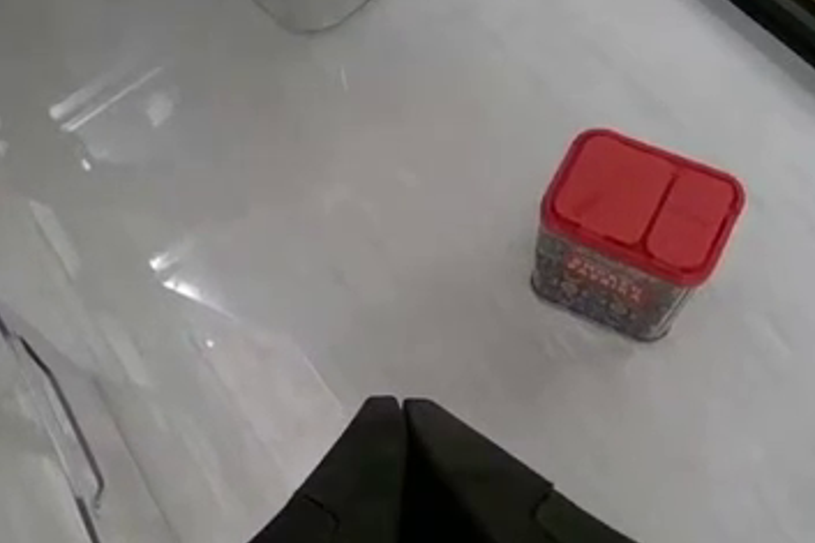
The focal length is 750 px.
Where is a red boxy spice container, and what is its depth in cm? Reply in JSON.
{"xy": [638, 209], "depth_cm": 27.7}
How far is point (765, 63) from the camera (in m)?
0.38
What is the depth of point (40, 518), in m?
0.36
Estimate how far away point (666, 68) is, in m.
0.39
